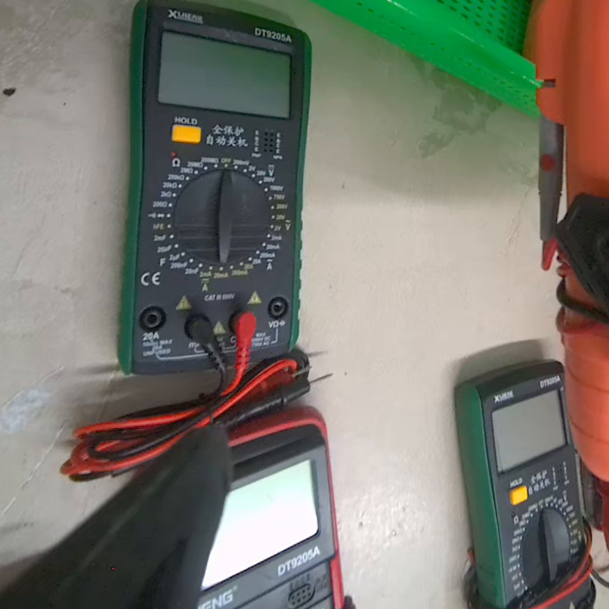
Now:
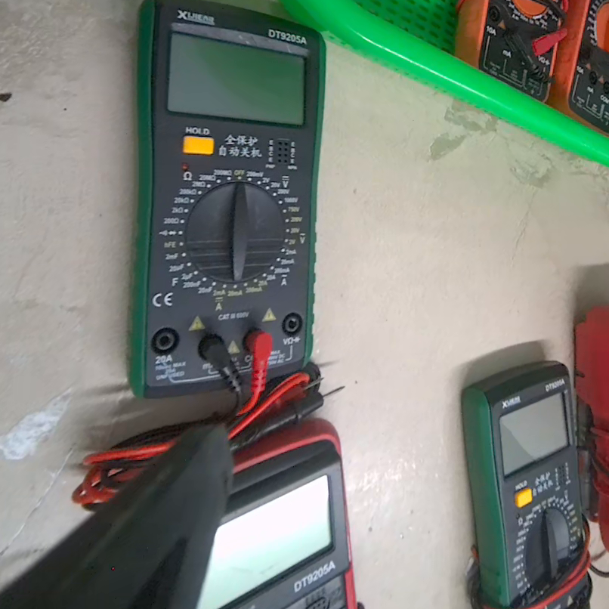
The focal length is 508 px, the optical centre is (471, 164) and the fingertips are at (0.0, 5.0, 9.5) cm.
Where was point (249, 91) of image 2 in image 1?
[236, 85]
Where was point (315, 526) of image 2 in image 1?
[300, 511]
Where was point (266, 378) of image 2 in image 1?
[250, 357]
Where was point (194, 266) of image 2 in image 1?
[181, 248]
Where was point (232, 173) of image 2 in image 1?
[219, 161]
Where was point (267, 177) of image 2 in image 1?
[253, 165]
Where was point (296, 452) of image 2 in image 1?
[280, 435]
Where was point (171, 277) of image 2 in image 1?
[158, 258]
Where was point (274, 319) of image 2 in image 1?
[260, 302]
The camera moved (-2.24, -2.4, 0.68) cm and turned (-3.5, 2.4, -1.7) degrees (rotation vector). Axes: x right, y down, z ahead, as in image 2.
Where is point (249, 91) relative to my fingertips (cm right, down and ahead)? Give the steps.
Match in image 1: (236, 85)
Lens distortion: small
With the camera's turn undone = (236, 85) rotated by (3.5, -2.4, 1.7) degrees = (210, 43)
Parallax in y = 43 − 91 = -48 px
Pixels from centre = 43 − 164 = -121 px
Depth = (focal length × move down − pixels from centre × move ahead) ÷ parallax = (508 × (-2.4) − (-121) × 0.68) ÷ (-48) = (-1219.2 − (-82.28)) ÷ (-48) = -1136.92 ÷ (-48) = 23.7 cm
Right of the camera ≈ -10.4 cm
Down from the camera ≈ -3.2 cm
Offset = (right, down, depth) − fingertips = (-10.4, -3.2, 23.7) − (0.0, 5.0, 9.5) = (-10.4, -8.2, 14.2) cm
Between the fingers? no
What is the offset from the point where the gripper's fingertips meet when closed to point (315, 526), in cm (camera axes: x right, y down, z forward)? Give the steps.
Match in image 1: (300, 511)
Lens distortion: small
With the camera's turn undone = (300, 511) rotated by (3.5, -2.4, 1.7) degrees = (273, 467)
Parallax in y = 467 − 526 = -59 px
Pixels from centre = 467 − 164 = 303 px
Depth = (focal length × move down − pixels from centre × move ahead) ÷ parallax = (508 × (-2.4) − 303 × 0.68) ÷ (-59) = (-1219.2 − 206.04) ÷ (-59) = -1425.24 ÷ (-59) = 24.2 cm
Right of the camera ≈ -7.4 cm
Down from the camera ≈ 16.2 cm
Offset = (right, down, depth) − fingertips = (-7.4, 16.2, 24.2) − (0.0, 5.0, 9.5) = (-7.4, 11.2, 14.7) cm
Between the fingers? no
